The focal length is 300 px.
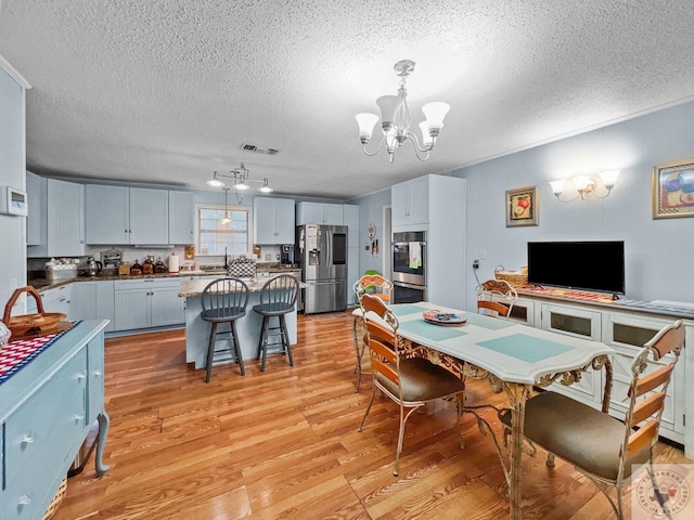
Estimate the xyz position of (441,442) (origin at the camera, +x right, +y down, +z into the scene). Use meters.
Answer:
(0.64, 1.24, 2.06)

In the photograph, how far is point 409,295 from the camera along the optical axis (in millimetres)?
4266

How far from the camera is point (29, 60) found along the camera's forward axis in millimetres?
1780

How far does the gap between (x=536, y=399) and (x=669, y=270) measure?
5.55 ft

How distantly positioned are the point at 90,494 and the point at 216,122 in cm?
269

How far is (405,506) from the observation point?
61.1 inches

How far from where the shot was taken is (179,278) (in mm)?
4898

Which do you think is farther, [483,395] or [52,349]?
[483,395]

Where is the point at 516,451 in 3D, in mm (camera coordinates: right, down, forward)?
(777, 876, 1391)

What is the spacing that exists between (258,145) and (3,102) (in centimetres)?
185

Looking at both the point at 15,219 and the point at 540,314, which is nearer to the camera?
the point at 15,219

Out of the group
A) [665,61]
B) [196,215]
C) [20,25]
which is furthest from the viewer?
[196,215]

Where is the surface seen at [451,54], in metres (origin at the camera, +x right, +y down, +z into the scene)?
(0.59, -1.16, 1.71)

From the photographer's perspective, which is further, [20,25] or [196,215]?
[196,215]

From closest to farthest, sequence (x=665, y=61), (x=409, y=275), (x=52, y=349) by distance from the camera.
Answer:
(x=52, y=349) → (x=665, y=61) → (x=409, y=275)

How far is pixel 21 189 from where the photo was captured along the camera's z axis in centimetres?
199

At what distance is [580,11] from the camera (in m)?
1.42

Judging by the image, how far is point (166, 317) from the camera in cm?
477

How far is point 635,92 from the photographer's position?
2146 millimetres

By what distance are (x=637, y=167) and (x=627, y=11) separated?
1584 millimetres

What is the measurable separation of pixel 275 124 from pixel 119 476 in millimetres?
2727

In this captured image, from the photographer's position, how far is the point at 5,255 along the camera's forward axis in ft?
5.87

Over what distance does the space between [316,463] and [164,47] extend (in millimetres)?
2574
